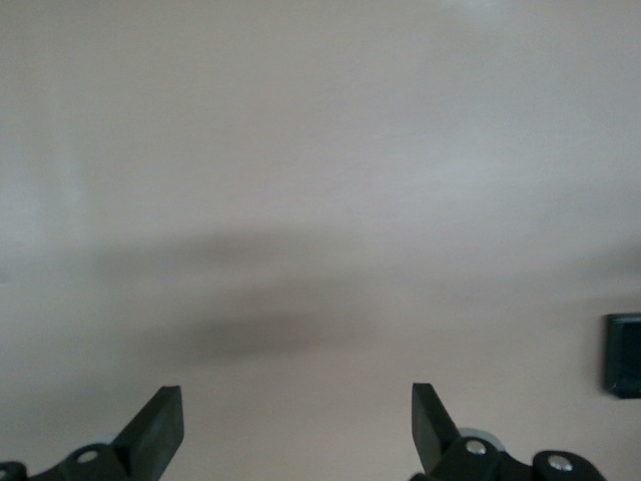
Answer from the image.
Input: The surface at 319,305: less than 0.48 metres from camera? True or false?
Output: true
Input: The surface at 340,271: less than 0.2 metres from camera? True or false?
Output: false
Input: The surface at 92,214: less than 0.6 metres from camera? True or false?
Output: true
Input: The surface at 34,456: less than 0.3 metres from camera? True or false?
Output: false
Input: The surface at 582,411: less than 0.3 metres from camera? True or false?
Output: false
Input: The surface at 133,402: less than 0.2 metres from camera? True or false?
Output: false
